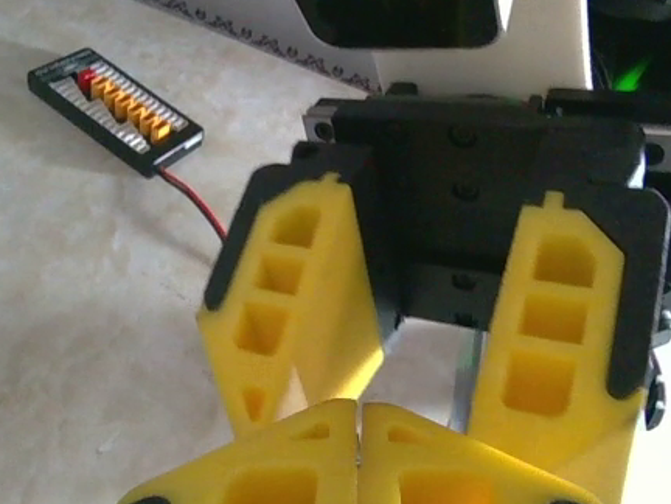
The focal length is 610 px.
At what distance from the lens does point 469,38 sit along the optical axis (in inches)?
4.38

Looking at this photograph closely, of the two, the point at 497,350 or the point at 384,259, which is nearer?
the point at 497,350

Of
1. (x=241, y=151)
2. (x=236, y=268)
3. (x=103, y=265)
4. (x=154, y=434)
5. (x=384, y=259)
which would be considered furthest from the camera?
(x=241, y=151)

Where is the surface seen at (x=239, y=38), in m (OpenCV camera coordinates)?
(-0.117, -0.262, 0.736)

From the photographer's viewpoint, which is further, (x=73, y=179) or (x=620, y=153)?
(x=73, y=179)

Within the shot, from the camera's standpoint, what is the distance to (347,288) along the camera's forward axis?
0.451 ft

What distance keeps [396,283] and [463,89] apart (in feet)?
0.182

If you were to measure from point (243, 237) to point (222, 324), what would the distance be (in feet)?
0.066

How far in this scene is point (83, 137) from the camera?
51.2 cm

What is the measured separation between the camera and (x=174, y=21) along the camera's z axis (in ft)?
2.114

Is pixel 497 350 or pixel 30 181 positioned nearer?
pixel 497 350

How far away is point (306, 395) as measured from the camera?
124mm

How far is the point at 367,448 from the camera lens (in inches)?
3.04

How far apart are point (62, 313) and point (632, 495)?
432 millimetres

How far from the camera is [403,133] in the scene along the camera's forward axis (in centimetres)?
14.3

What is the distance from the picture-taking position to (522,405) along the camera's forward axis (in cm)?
10.9

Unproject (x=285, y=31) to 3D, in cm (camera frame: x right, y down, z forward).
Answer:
(-6.0, -26.1, 71.3)

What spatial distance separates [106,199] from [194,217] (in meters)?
0.069

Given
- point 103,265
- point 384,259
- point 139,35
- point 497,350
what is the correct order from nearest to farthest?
1. point 497,350
2. point 384,259
3. point 103,265
4. point 139,35

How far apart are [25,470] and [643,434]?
1.473ft

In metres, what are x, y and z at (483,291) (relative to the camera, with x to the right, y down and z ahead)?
(0.040, 0.010, 0.164)

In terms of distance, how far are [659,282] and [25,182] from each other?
1.554 feet

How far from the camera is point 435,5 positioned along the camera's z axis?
107 mm
